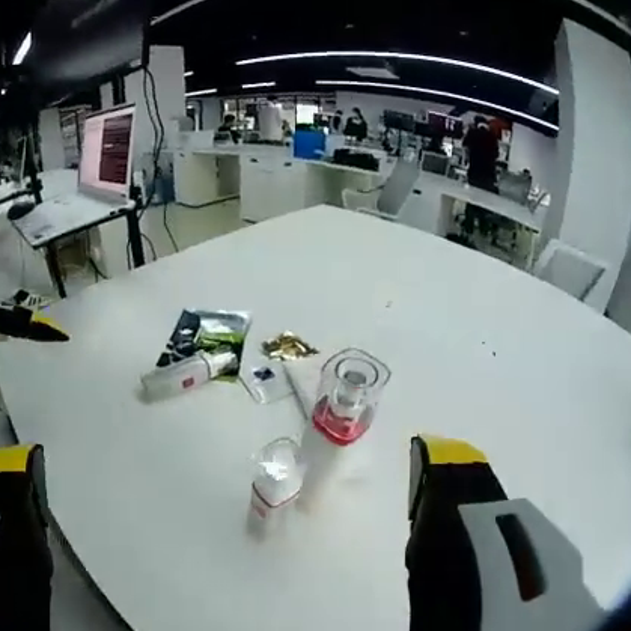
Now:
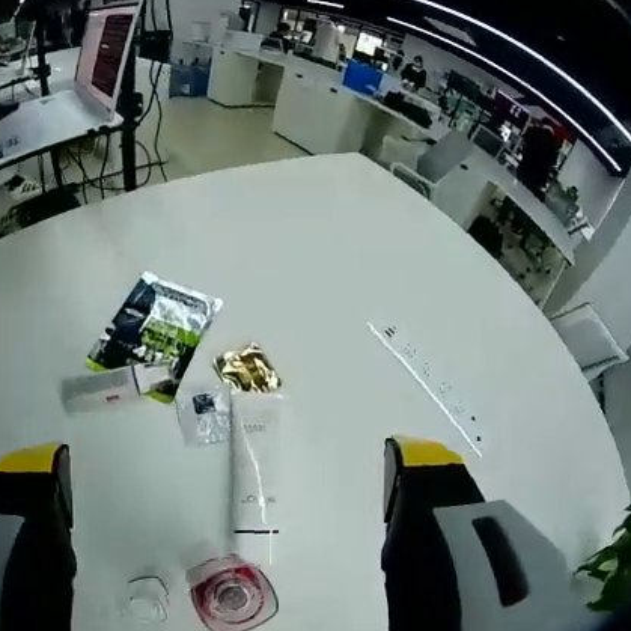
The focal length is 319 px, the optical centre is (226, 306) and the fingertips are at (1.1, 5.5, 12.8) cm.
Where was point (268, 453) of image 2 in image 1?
[328, 393]
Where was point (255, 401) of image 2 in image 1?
[303, 364]
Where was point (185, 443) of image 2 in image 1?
[258, 402]
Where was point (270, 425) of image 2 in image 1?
[322, 375]
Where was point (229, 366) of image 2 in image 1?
[274, 348]
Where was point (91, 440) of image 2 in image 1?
[173, 418]
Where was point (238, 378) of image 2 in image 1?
[284, 353]
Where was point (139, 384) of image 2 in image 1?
[209, 365]
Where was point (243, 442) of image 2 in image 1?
[305, 392]
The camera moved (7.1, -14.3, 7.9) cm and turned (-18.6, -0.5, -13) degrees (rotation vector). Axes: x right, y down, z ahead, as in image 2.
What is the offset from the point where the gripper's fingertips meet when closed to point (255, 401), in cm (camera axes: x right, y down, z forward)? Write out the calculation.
Match in image 1: (303, 364)
Lens distortion: small
Without the rotation = (303, 364) rotated by (18.6, 0.5, 13) degrees = (302, 276)
Parallax in y = 276 - 401 = -125 px
Pixels from centre = 276 - 306 = -30 px
Depth = (focal length × move down - pixels from centre × move ahead) / parallax = (319 × (-14.3) - (-30) × 7.9) / (-125) = (-4561.7 - (-237)) / (-125) = -4324.7 / (-125) = 34.6 cm
Right of the camera ≈ 3.2 cm
Down from the camera ≈ 10.7 cm
From the fingertips = (right, down, depth) - fingertips = (3.2, 10.7, 34.6) - (1.1, 5.5, 12.8) = (2.1, 5.2, 21.8) cm
Between the fingers? no
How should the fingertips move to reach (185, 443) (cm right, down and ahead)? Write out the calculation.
Match in image 1: (258, 402)
Lens distortion: small
Without the rotation = (258, 402) rotated by (18.6, 0.5, 13) degrees = (249, 301)
Parallax in y = 301 - 443 = -142 px
Pixels from centre = 301 - 306 = -5 px
Depth = (focal length × move down - pixels from centre × move ahead) / parallax = (319 × (-14.3) - (-5) × 7.9) / (-142) = (-4561.7 - (-39.5)) / (-142) = -4522.2 / (-142) = 31.8 cm
Right of the camera ≈ -4.3 cm
Down from the camera ≈ 14.7 cm
From the fingertips = (right, down, depth) - fingertips = (-4.3, 14.7, 31.8) - (1.1, 5.5, 12.8) = (-5.4, 9.2, 19.0) cm
Between the fingers? no
